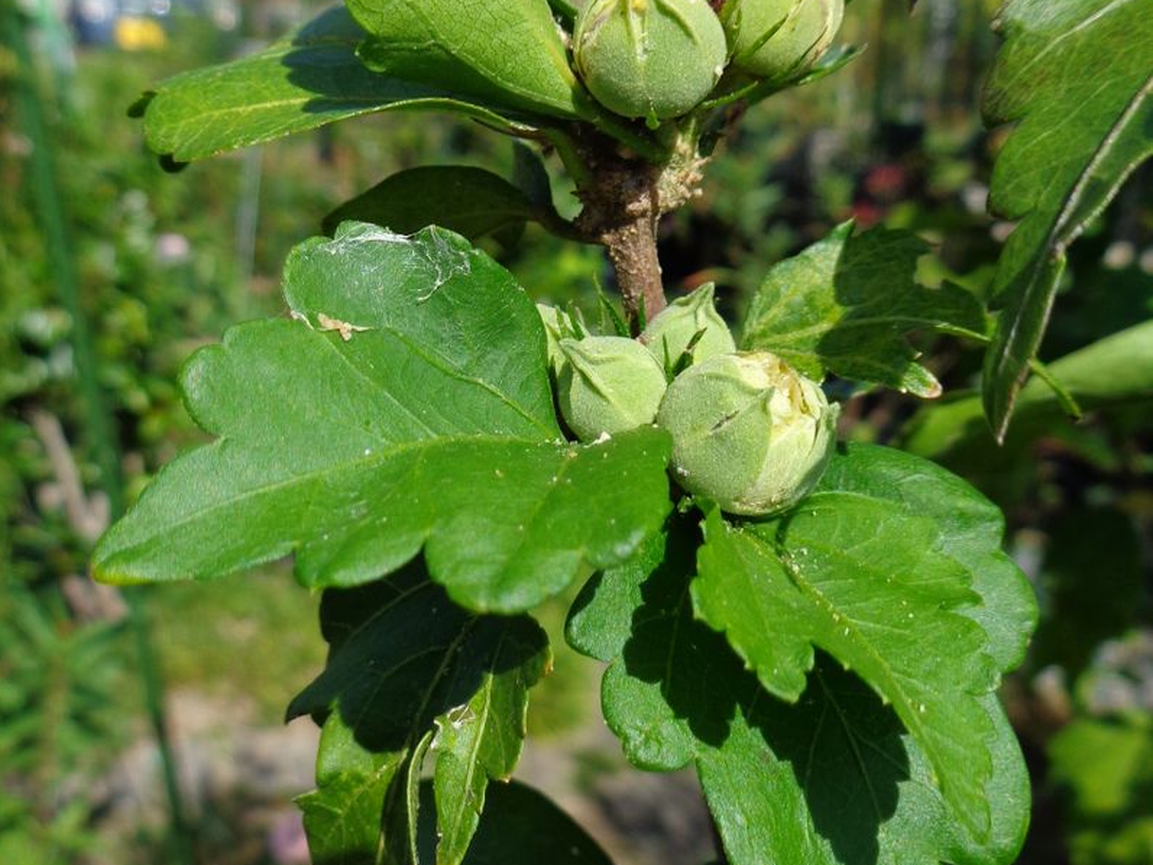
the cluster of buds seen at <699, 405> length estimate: 0.034 m
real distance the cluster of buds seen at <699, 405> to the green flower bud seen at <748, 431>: 0.007 m
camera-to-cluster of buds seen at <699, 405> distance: 0.206 m
